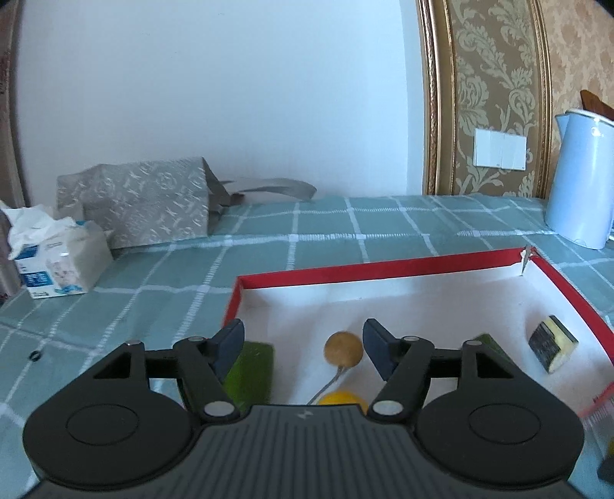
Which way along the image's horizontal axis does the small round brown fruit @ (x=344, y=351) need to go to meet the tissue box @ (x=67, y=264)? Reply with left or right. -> Left
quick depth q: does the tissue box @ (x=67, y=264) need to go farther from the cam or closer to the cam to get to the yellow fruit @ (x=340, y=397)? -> Closer
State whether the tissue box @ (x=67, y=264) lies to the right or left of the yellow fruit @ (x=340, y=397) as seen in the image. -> Left
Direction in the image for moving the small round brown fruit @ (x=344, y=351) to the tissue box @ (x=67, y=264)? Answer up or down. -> Up
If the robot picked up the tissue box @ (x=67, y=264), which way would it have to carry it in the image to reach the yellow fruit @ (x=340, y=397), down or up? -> Down
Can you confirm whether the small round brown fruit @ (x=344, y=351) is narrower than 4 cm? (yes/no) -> Yes
